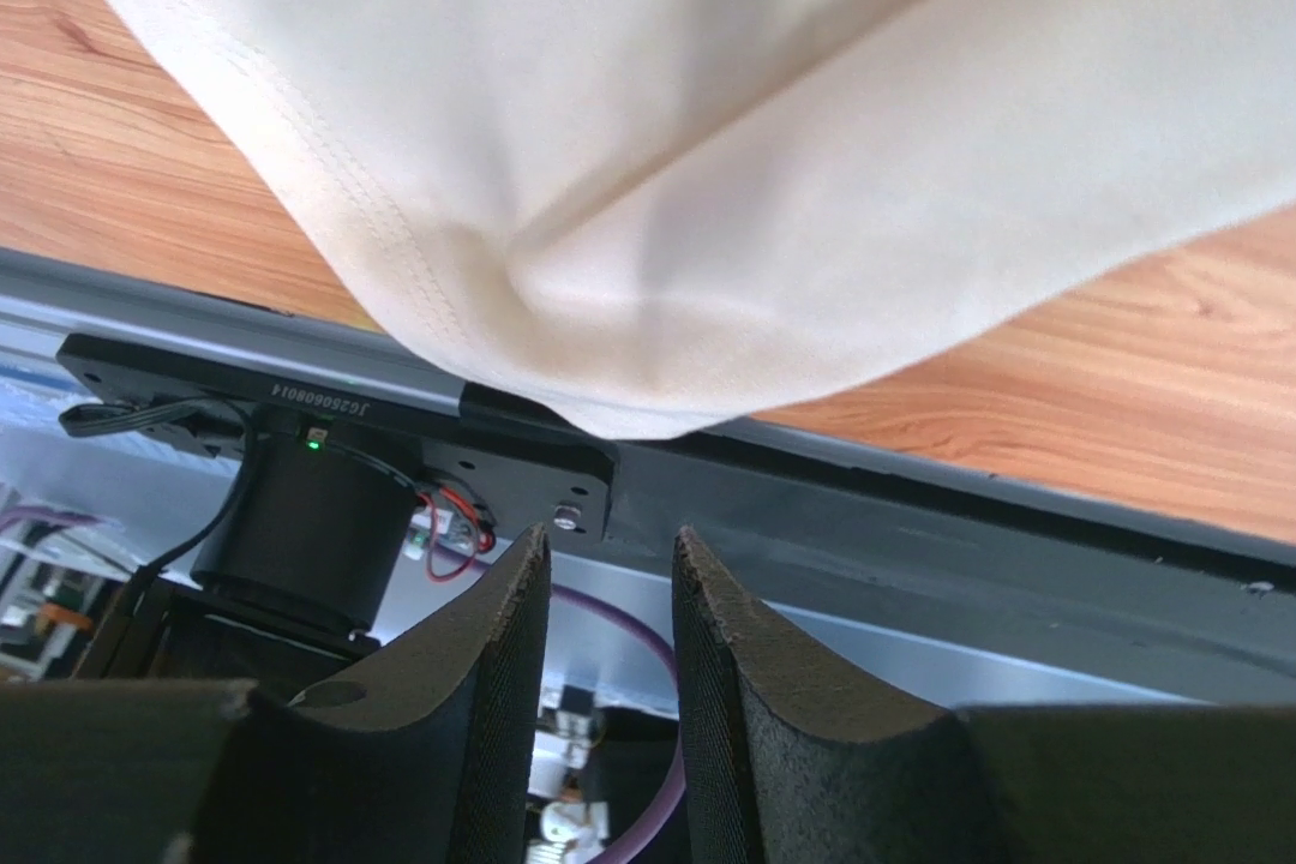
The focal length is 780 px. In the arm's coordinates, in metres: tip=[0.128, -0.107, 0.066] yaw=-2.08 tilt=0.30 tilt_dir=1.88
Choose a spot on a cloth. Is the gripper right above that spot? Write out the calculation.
Cloth: pixel (675, 208)
Going straight down, the gripper lands at: (667, 296)
Offset right in the image ≈ 0.000 m
Offset up in the image ≈ 0.027 m
Image right, in the arm's axes = (cos(yaw), sin(yaw)) = (cos(-2.08), sin(-2.08)) = (-0.487, -0.873)
Image up, in the arm's axes = (-sin(yaw), cos(yaw)) = (0.873, -0.487)
Move = offset right × image right + offset up × image up = 0.000 × (-0.487, -0.873) + 0.027 × (0.873, -0.487) = (0.024, -0.013) m
Target = tip + move = (0.128, -0.107) + (0.024, -0.013) = (0.152, -0.120) m
Distance to move = √(0.024² + (-0.013)²) = 0.027 m
Lined up (within 0.02 m)? 0.027 ≥ 0.02, so no
